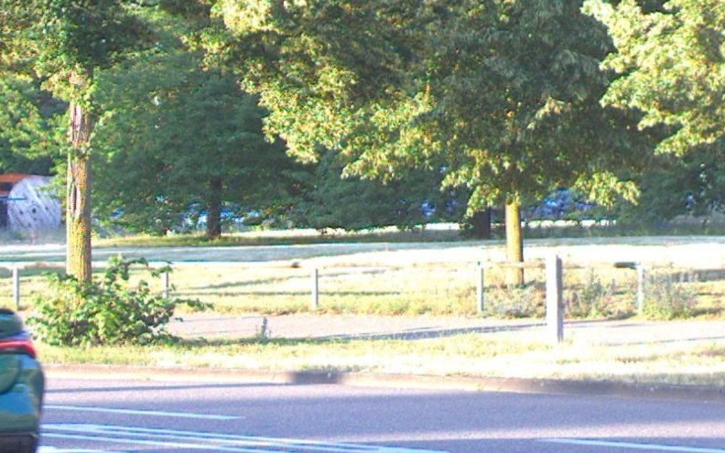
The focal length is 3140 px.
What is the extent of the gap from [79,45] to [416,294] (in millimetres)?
9524

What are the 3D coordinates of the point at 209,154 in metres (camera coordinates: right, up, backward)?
(-3.78, 1.77, -77.40)

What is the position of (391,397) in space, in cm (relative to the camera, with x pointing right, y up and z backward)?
(24, -140, -2598)

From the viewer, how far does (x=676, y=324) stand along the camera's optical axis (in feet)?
116

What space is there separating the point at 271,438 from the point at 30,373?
7131 millimetres

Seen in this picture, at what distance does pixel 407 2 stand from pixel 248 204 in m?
46.0

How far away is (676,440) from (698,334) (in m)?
12.5

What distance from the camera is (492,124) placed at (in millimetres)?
38472

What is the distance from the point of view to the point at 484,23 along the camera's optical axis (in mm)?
33566

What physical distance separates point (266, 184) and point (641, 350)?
48.7m

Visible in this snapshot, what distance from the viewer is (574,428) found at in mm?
22143

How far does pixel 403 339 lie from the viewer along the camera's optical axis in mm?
33464

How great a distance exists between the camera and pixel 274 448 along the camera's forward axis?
66.8 ft

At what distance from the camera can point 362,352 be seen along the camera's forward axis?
104 feet

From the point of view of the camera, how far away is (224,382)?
93.1ft

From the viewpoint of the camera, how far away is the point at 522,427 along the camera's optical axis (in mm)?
22407

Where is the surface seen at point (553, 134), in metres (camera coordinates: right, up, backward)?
(2.31, 1.10, -38.05)

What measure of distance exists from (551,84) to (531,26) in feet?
7.09
